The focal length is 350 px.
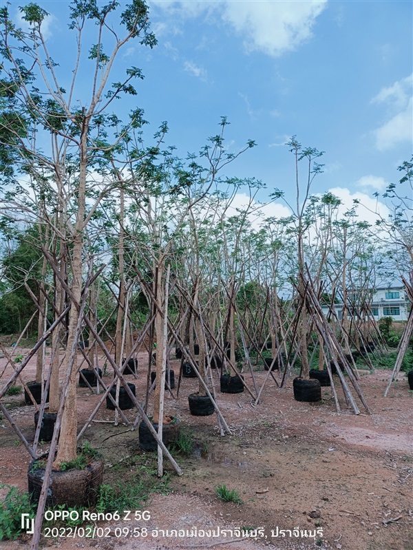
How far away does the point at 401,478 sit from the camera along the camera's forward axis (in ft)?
11.6

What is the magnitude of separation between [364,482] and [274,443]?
1.34 m

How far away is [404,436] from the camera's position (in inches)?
187

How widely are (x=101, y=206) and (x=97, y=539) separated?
4.94m

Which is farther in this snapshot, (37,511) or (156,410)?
(156,410)

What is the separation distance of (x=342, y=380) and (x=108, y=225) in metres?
4.60

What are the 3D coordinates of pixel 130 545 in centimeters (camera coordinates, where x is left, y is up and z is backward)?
(56, -199, -260)

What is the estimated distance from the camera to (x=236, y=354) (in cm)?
1227

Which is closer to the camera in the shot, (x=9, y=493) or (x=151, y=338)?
(x=9, y=493)

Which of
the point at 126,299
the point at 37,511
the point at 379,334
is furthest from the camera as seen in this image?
the point at 379,334

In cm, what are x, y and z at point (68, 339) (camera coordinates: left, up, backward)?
(136, -64, -347)

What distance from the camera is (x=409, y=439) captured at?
182 inches

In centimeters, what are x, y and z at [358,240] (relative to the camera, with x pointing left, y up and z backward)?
(-534, 121, -1241)

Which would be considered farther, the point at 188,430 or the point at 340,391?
the point at 340,391

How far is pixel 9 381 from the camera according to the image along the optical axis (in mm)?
3807

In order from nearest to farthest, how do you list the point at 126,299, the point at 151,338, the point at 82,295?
the point at 82,295 < the point at 151,338 < the point at 126,299

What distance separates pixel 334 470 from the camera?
3.75 metres

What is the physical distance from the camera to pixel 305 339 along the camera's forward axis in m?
6.79

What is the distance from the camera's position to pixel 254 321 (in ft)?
40.1

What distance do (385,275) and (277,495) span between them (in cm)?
1296

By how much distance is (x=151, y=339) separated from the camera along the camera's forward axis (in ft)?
18.2

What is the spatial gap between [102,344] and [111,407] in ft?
8.31

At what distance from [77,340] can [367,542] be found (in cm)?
287
